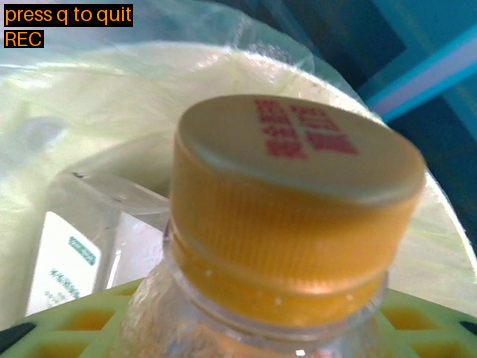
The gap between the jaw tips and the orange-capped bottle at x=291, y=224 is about 0.05 m.
